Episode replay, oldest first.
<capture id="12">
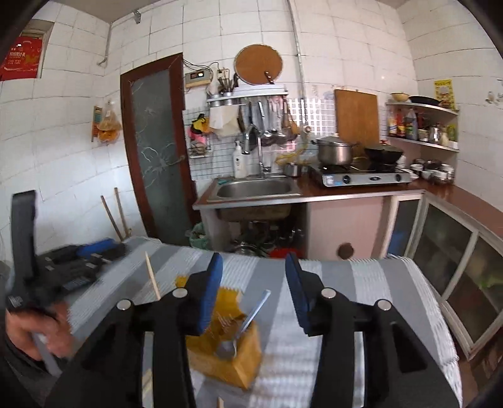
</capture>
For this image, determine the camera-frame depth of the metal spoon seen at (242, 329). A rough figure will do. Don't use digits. eight inches
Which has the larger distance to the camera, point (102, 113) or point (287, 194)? point (102, 113)
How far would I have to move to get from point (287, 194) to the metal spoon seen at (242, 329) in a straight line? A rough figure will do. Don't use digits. thirty-five inches
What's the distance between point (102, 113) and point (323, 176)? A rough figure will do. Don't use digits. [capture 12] seventy-seven inches
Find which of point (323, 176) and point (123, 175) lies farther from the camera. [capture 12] point (123, 175)
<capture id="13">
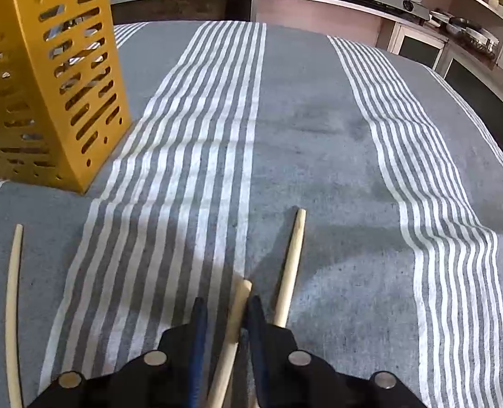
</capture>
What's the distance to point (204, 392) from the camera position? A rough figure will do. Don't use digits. four inches
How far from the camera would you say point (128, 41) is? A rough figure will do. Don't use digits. twelve inches
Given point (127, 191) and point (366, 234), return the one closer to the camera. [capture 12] point (366, 234)
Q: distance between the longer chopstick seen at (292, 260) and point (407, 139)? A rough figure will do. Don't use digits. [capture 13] six inches
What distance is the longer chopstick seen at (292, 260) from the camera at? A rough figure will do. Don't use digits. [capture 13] five inches
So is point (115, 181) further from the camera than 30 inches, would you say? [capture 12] yes
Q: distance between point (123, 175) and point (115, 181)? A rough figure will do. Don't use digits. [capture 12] five inches
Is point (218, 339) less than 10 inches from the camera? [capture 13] yes
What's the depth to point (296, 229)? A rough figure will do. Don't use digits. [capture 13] six inches
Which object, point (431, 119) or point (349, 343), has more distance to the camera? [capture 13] point (431, 119)
